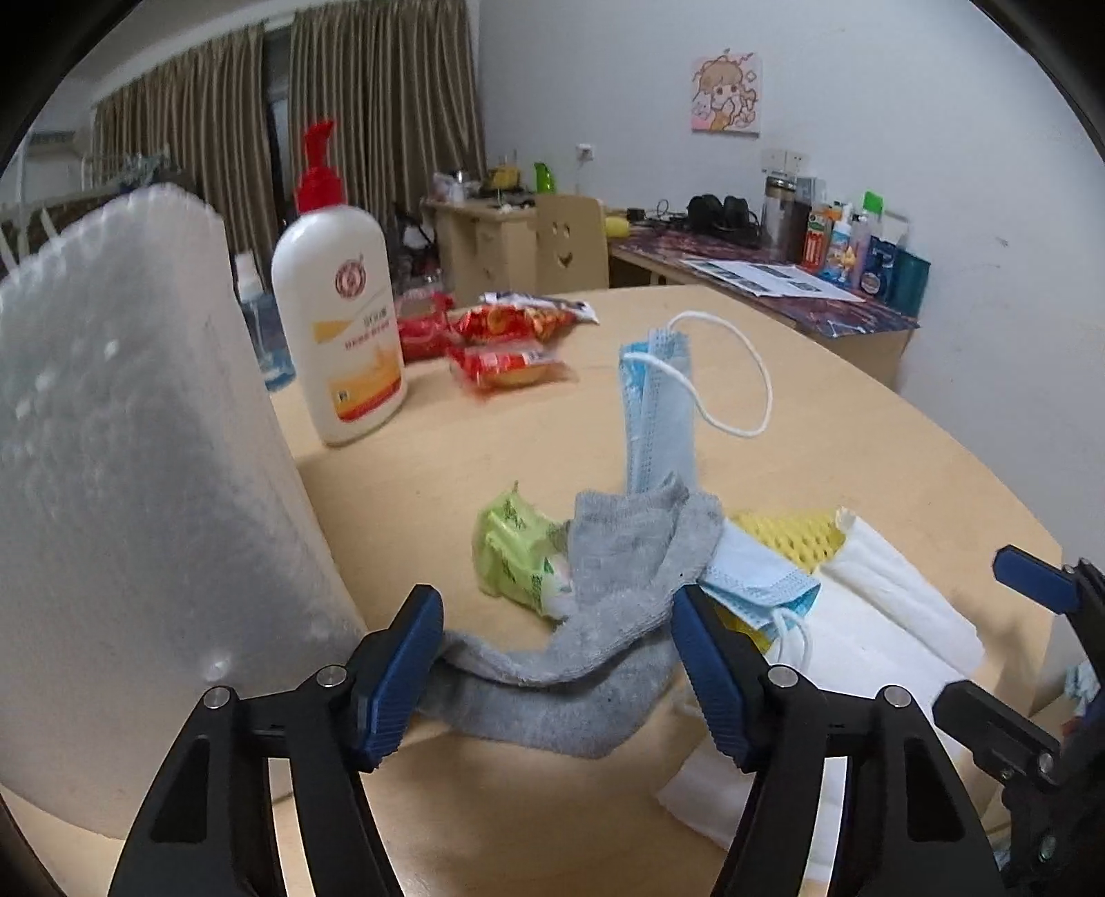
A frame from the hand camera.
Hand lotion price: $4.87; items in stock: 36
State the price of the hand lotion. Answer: $4.87
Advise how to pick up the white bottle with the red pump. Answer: Grip its body, not the pump.
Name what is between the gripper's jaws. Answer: A grey sock
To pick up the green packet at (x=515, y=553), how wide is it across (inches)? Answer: 1.4
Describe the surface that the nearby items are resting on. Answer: They are on a light wood-coloured tabletop.
